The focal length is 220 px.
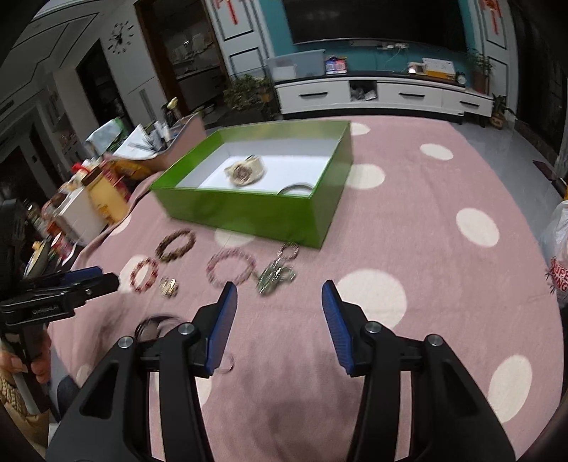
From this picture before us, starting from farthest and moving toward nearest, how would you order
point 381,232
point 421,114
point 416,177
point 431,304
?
1. point 421,114
2. point 416,177
3. point 381,232
4. point 431,304

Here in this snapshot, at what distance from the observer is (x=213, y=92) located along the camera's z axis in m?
3.05

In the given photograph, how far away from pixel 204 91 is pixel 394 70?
281.0 cm

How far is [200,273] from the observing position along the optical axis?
0.828 feet

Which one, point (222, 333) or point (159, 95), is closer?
point (222, 333)

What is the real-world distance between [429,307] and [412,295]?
22 millimetres

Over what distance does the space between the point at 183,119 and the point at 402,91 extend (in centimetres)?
167.9

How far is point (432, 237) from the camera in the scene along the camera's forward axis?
0.21 meters

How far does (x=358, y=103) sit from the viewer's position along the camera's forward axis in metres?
1.50

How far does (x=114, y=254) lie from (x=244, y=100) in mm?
1878

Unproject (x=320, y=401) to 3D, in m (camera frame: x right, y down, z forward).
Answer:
(0.031, 0.135, 0.132)

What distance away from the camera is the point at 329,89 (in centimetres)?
146.4

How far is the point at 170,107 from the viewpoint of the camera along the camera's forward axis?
1.378ft

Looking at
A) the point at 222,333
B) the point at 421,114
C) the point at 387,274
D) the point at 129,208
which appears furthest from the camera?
the point at 421,114

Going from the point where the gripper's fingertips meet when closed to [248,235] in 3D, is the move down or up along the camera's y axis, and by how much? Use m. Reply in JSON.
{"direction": "up", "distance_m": 0.030}

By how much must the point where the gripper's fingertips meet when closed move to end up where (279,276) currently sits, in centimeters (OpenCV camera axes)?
(-0.2, 1.1, 9.4)

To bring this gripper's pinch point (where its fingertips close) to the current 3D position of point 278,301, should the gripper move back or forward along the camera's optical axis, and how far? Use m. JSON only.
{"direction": "forward", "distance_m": 0.077}

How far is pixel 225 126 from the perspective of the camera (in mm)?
1708

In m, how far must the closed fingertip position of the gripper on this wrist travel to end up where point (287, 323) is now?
0.08

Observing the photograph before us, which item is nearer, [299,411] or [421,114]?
[299,411]

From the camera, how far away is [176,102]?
41.8cm

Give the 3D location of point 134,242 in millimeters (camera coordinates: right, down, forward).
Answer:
(-269, 22, 335)

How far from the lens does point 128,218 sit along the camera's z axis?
1.336 feet

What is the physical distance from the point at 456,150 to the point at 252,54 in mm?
2042

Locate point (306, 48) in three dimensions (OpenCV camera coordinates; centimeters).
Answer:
(22.9, -163.7, 145.6)

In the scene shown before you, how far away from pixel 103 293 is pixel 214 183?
11.48 inches
